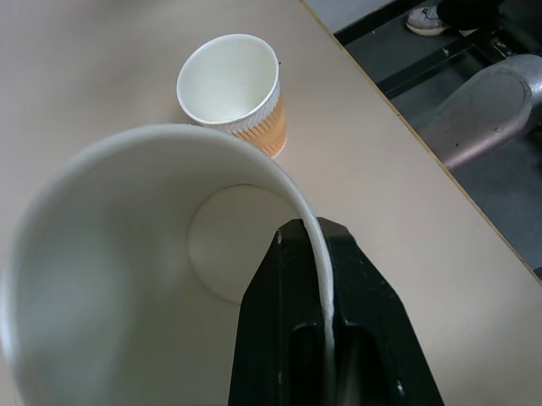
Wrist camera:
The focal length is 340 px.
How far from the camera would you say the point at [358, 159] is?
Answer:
0.281 metres
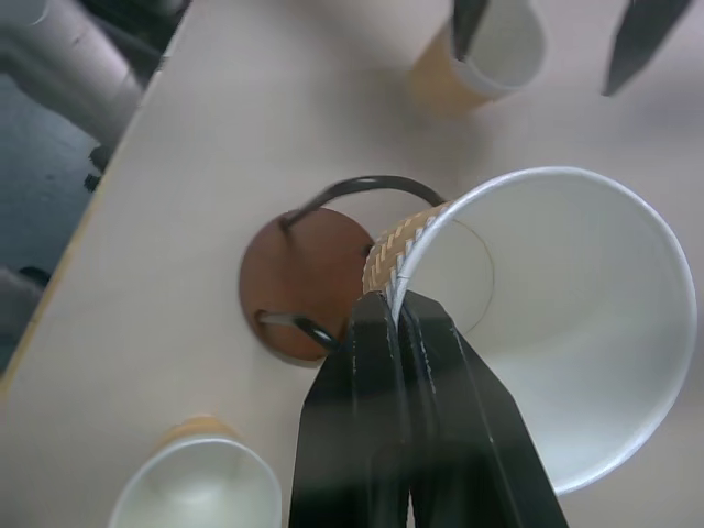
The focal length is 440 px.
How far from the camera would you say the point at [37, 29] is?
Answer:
0.320 metres
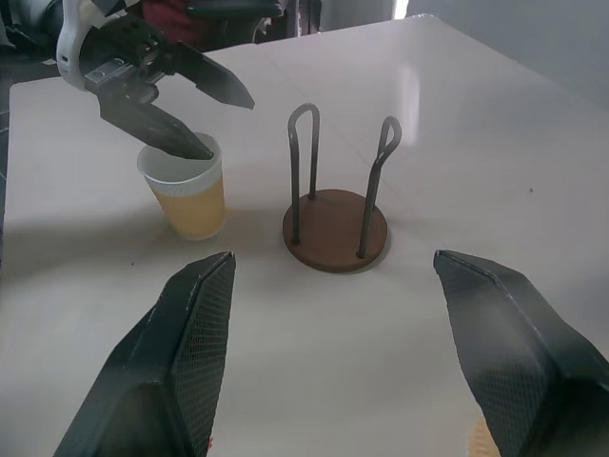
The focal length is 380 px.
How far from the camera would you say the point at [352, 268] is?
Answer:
0.352 metres
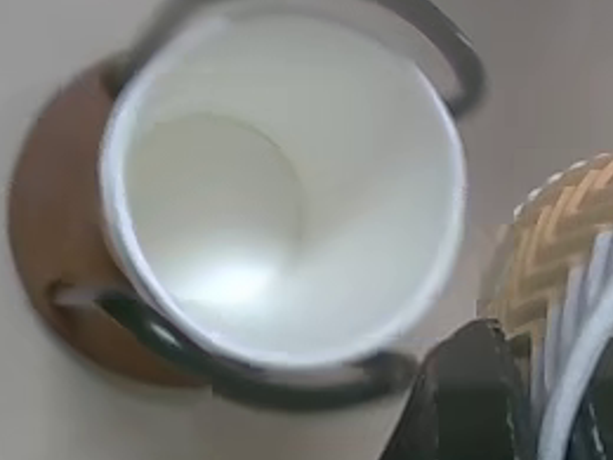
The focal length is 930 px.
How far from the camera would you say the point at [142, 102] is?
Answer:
0.236 metres
